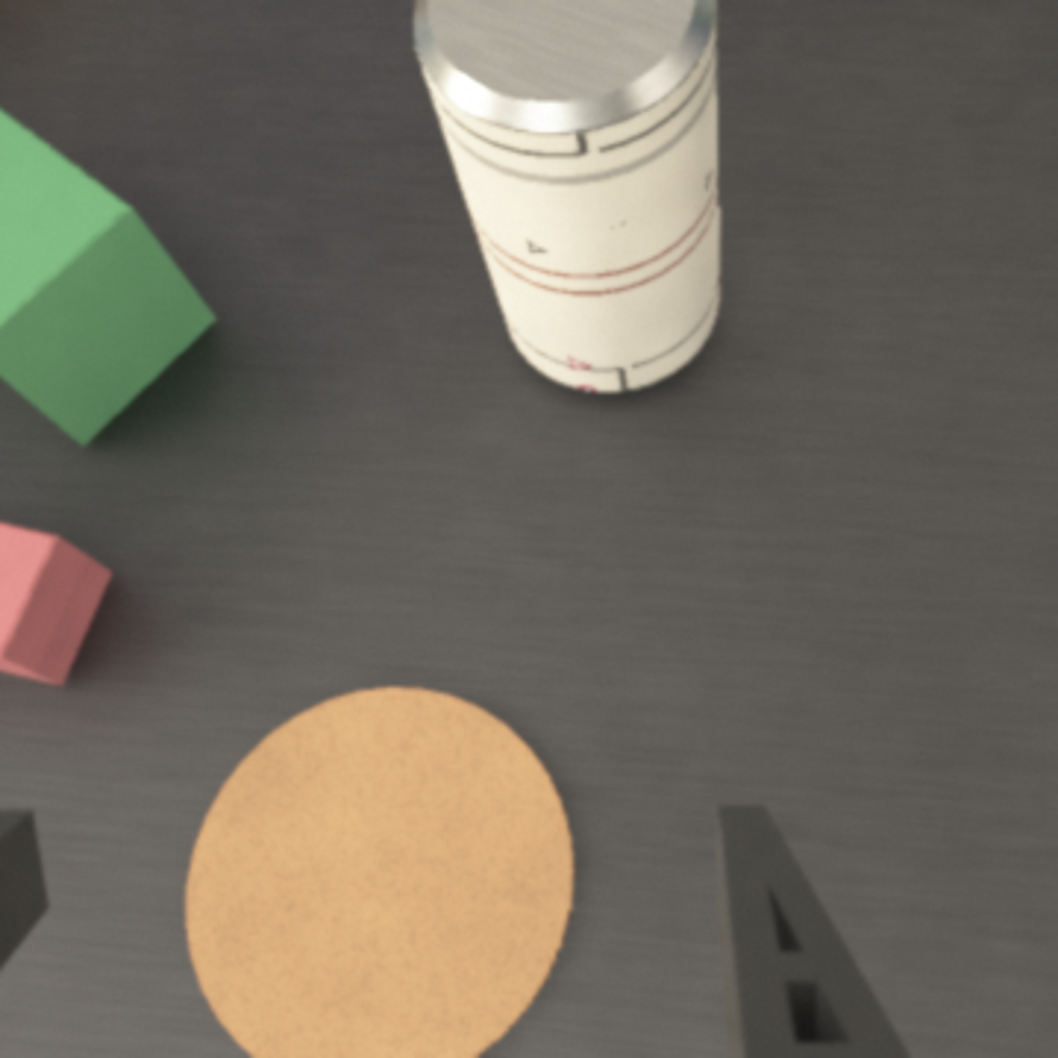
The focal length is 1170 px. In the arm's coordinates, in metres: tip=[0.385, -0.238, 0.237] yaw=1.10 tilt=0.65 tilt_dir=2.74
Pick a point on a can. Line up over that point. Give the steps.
Can: at (586, 174)
Going straight down, the gripper lands at: (602, 943)
Offset right in the picture ≈ 0.005 m
Offset up in the picture ≈ 0.156 m
Picture right, in the arm's axes = (cos(yaw), sin(yaw)) = (cos(1.10), sin(1.10)) = (0.454, 0.891)
Picture up, in the arm's axes = (-sin(yaw), cos(yaw)) = (-0.891, 0.454)
Move = offset right * picture right + offset up * picture up = 0.005 * (0.454, 0.891) + 0.156 * (-0.891, 0.454) = (-0.137, 0.075) m
New position = tip + move = (0.385, -0.238) + (-0.137, 0.075) = (0.248, -0.163) m
Distance to move = sqrt((-0.137)^2 + 0.075^2) = 0.156 m
Already lined up (within 0.02 m)? 0.156 >= 0.02, so no
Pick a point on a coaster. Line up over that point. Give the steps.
Coaster: at (380, 883)
Going straight down, the gripper lands at: (602, 943)
Offset right in the picture ≈ -0.057 m
Offset up in the picture ≈ 0.015 m
Picture right, in the arm's axes = (cos(yaw), sin(yaw)) = (cos(1.10), sin(1.10)) = (0.454, 0.891)
Picture up, in the arm's axes = (-sin(yaw), cos(yaw)) = (-0.891, 0.454)
Move = offset right * picture right + offset up * picture up = -0.057 * (0.454, 0.891) + 0.015 * (-0.891, 0.454) = (-0.039, -0.044) m
New position = tip + move = (0.385, -0.238) + (-0.039, -0.044) = (0.346, -0.282) m
Distance to move = sqrt((-0.039)^2 + (-0.044)^2) = 0.059 m
Already lined up (within 0.02 m)? 0.059 >= 0.02, so no
